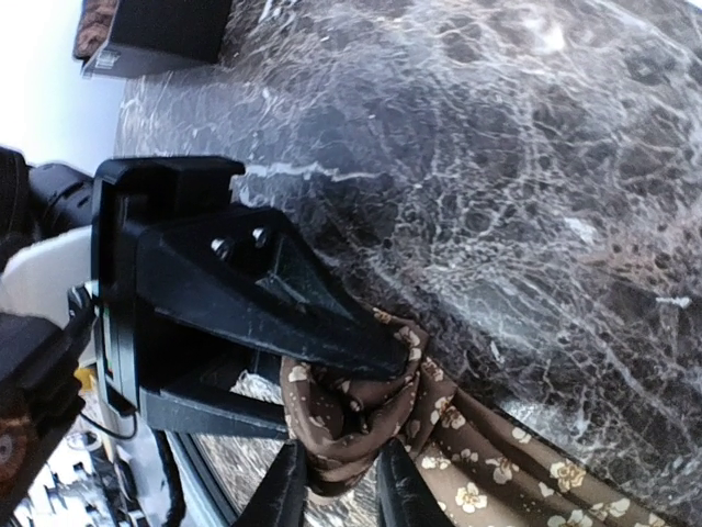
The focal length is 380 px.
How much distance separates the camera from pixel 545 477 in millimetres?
81

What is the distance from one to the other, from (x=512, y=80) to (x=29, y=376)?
0.143 metres

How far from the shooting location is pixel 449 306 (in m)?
0.107

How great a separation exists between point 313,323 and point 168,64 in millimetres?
251

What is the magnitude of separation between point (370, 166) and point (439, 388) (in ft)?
0.252

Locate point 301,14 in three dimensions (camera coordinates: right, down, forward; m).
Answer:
(-0.019, -0.120, 0.153)

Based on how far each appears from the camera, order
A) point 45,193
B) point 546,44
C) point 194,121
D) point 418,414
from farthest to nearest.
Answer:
point 194,121 → point 45,193 → point 418,414 → point 546,44

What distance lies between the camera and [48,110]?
439 mm

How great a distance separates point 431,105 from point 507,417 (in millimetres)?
96

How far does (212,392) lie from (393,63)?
0.128 metres

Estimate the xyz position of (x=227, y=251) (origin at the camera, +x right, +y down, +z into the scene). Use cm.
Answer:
(-3.5, -0.4, 11.2)

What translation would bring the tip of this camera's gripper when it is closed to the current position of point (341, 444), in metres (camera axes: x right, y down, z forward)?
(0.000, -0.007, -0.006)

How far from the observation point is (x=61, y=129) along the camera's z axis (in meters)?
0.467

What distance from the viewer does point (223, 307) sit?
9.5 centimetres

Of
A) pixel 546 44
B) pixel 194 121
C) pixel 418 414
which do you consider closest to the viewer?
pixel 546 44

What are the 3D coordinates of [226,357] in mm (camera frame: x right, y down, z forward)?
(-44, 35, 136)

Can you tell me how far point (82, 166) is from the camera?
0.520 m

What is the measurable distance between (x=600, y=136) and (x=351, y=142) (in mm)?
86

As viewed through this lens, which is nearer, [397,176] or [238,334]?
[238,334]

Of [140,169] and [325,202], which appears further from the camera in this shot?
[325,202]

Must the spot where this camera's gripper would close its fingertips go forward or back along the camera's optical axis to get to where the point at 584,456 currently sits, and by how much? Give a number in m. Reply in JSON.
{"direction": "back", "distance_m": 0.017}

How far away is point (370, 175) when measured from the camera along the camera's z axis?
12.8cm

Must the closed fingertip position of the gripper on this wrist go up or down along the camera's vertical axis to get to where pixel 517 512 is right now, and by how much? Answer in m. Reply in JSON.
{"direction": "down", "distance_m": 0.018}

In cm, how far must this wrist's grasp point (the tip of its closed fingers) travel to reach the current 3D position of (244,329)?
4.3

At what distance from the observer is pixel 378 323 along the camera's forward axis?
11.7 cm

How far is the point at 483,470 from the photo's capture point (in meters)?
0.092
